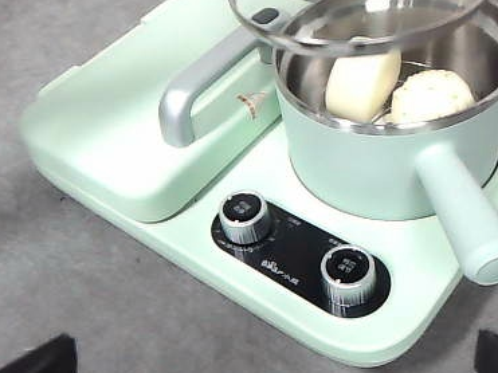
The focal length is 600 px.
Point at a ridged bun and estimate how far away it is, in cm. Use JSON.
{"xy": [435, 94], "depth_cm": 38.5}
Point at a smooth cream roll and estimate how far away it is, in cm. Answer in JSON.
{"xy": [361, 85], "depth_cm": 40.2}
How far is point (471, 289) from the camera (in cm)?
42.5
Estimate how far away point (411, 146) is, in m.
0.350
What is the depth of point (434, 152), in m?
0.350
